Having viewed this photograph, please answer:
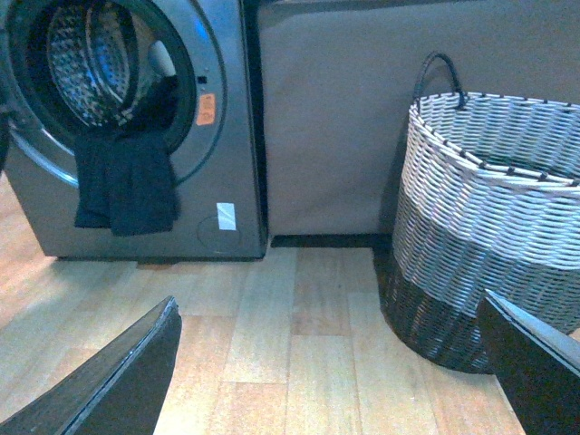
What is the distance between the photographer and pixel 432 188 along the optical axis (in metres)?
0.56

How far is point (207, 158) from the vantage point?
816 mm

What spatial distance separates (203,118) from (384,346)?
61.8 cm

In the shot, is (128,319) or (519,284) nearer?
(519,284)

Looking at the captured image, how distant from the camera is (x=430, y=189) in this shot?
570 mm

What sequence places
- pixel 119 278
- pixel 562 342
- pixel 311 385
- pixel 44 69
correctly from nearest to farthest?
pixel 562 342 → pixel 311 385 → pixel 44 69 → pixel 119 278

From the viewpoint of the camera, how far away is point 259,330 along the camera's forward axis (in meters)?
0.79

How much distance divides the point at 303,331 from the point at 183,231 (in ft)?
1.30

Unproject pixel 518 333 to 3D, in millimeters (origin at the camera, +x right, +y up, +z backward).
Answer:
(54, -26, -84)

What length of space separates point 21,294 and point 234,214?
22.57 inches

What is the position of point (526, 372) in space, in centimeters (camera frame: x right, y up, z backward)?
(5.5, -3.5, -8.3)

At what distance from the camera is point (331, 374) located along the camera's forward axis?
700 mm

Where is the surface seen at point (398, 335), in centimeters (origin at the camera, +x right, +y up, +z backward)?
(23.0, -24.3, -76.7)

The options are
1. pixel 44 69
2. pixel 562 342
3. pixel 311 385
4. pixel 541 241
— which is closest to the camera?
pixel 562 342

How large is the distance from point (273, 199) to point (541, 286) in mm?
571

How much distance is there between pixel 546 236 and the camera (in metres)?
0.50

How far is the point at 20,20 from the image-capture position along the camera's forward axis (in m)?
0.71

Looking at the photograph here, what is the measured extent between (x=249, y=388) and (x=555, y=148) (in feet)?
2.51

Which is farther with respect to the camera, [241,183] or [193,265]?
[193,265]

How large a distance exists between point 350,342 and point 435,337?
17.5 centimetres

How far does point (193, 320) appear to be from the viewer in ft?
2.68

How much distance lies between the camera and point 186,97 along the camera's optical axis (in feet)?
2.50
